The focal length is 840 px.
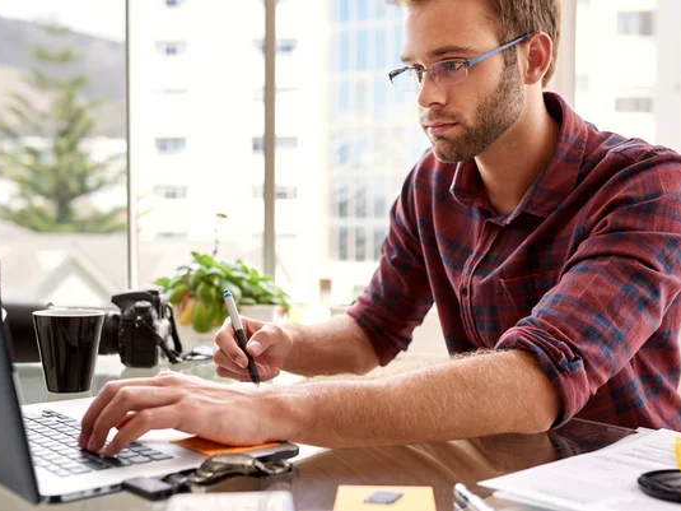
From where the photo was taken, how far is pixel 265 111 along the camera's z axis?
306 cm

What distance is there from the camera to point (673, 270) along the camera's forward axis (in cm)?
127

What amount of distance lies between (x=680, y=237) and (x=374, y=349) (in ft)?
2.28

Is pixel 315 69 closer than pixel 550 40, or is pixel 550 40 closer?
pixel 550 40

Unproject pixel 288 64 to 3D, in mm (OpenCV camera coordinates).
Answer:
(-206, -754, 3300)

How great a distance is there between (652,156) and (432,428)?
0.66 m

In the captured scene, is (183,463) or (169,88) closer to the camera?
(183,463)

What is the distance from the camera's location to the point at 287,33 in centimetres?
322

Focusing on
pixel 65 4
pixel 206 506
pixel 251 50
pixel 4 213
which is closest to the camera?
pixel 206 506

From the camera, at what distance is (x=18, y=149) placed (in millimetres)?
6278

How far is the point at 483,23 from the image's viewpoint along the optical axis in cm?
154

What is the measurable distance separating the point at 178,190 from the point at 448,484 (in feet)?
9.51

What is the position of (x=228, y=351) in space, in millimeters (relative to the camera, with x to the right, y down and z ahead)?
(-183, 156, 1365)

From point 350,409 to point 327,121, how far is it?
2587 millimetres

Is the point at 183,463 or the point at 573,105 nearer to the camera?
the point at 183,463

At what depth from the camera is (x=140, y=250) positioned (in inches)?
127

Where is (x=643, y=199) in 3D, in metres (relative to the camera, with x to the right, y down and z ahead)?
(0.47, -0.09, 1.30)

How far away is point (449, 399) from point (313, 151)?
2517 millimetres

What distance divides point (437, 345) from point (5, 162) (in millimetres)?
4564

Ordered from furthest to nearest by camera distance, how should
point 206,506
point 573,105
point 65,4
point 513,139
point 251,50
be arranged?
point 65,4, point 251,50, point 573,105, point 513,139, point 206,506

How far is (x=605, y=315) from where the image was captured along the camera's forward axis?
1.16m

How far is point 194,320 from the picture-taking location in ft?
6.92

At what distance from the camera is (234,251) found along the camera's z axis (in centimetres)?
324
